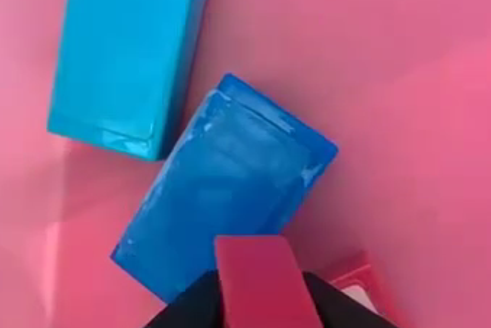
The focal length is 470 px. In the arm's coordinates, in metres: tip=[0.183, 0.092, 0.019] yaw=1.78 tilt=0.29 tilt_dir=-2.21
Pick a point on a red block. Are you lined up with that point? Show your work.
Red block: at (259, 306)
Going straight down, the gripper lands at: (256, 291)
Offset right in the image ≈ 0.003 m
Offset up in the image ≈ 0.005 m, ignoring height (the point only appears below the landing spot because of the viewpoint)
Image right, in the arm's axes = (cos(yaw), sin(yaw)) = (cos(1.78), sin(1.78)) = (-0.208, 0.978)
Image up, in the arm's axes = (-sin(yaw), cos(yaw)) = (-0.978, -0.208)
Move = offset right × image right + offset up × image up = 0.003 × (-0.208, 0.978) + 0.005 × (-0.978, -0.208) = (-0.006, 0.002) m
New position = tip + move = (0.183, 0.092) + (-0.006, 0.002) = (0.177, 0.094) m
Distance to move = √((-0.006)² + 0.002²) = 0.006 m
Lined up (within 0.02 m)? 0.006 < 0.02, so yes
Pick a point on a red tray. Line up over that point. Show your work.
Red tray: at (469, 161)
Going straight down, the gripper lands at: (256, 291)
Offset right in the image ≈ 0.054 m
Offset up in the image ≈ 0.029 m
Image right, in the arm's axes = (cos(yaw), sin(yaw)) = (cos(1.78), sin(1.78)) = (-0.208, 0.978)
Image up, in the arm's axes = (-sin(yaw), cos(yaw)) = (-0.978, -0.208)
Move = offset right × image right + offset up × image up = 0.054 × (-0.208, 0.978) + 0.029 × (-0.978, -0.208) = (-0.040, 0.047) m
New position = tip + move = (0.183, 0.092) + (-0.040, 0.047) = (0.143, 0.139) m
Distance to move = √((-0.040)² + 0.047²) = 0.062 m
Lined up before the move (within 0.02 m)? 0.062 ≥ 0.02, so no
